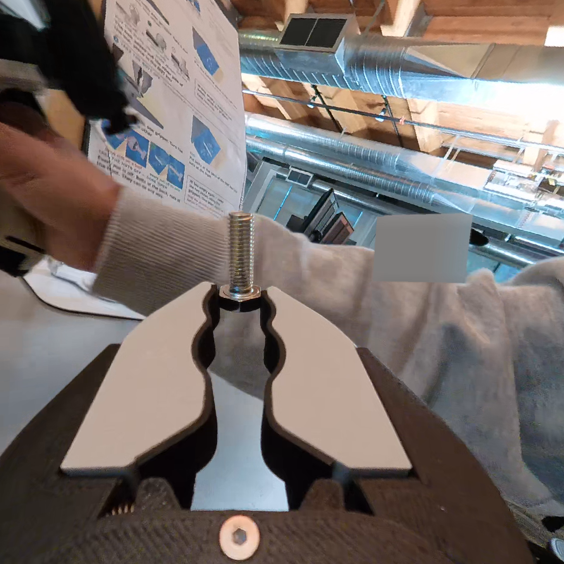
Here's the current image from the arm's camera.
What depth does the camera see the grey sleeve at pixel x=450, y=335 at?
22.2 centimeters
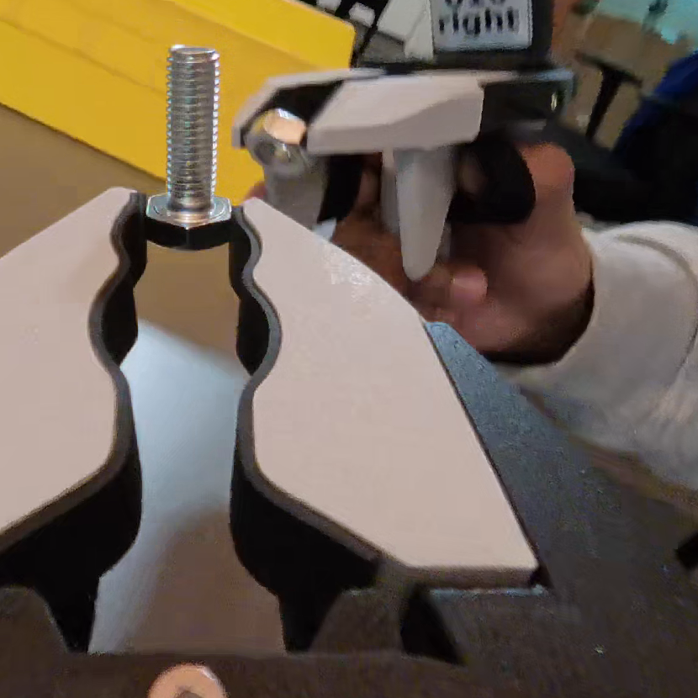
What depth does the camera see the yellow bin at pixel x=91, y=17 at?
32.6 centimeters
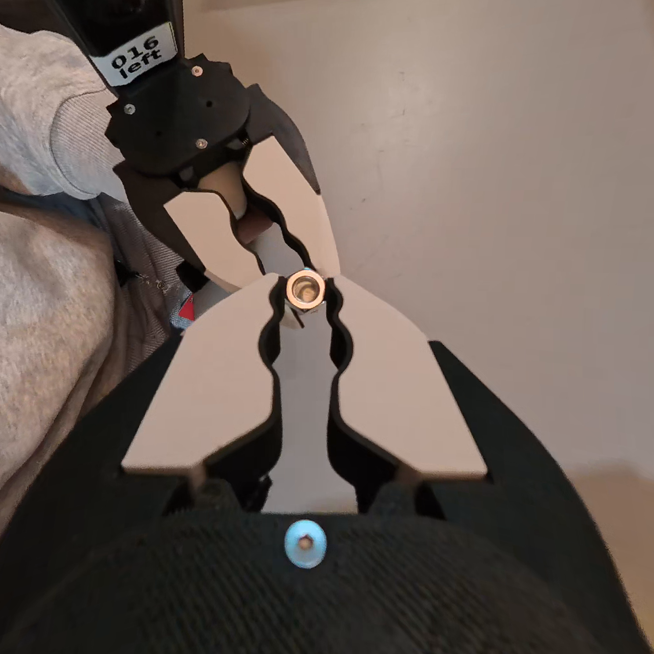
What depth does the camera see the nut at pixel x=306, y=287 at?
14.2 centimeters
